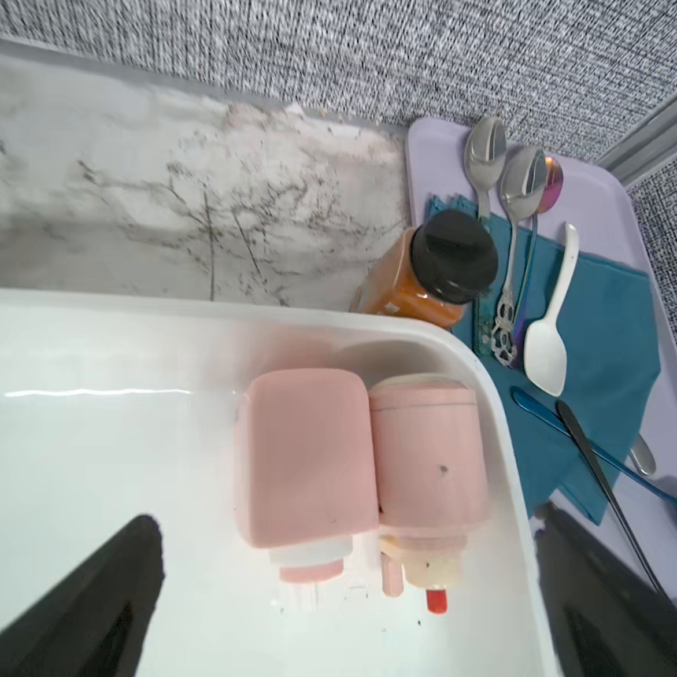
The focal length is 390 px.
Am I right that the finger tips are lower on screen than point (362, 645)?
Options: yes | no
no
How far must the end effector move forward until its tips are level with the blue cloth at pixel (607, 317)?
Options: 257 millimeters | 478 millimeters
257 millimeters
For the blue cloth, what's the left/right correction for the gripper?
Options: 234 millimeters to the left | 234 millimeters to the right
234 millimeters to the right
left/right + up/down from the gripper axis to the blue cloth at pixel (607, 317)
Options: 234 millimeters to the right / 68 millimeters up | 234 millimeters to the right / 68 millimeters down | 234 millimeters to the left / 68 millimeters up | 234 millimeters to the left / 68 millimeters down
234 millimeters to the right / 68 millimeters down
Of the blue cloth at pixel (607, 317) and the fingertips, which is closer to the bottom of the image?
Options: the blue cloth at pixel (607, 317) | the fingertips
the fingertips
